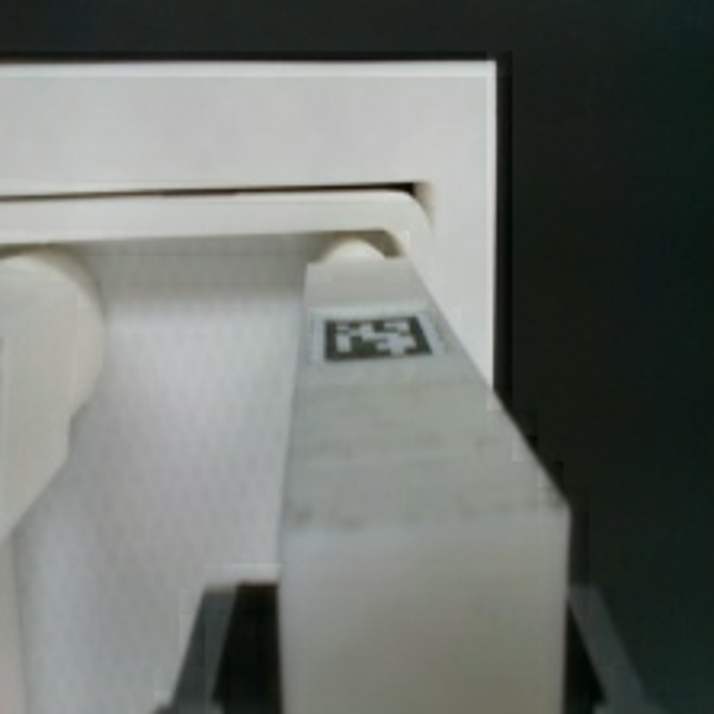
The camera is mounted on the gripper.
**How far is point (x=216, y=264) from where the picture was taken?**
It's 18.0 cm away.

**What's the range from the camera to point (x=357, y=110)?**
Close to 15.4 cm.

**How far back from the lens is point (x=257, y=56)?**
Point (x=257, y=56) sits about 17.7 cm away.

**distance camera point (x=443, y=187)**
Looks like 16.0 cm.

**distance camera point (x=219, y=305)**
Roughly 18.2 cm.

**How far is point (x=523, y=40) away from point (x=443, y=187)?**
It comes to 5.7 cm.

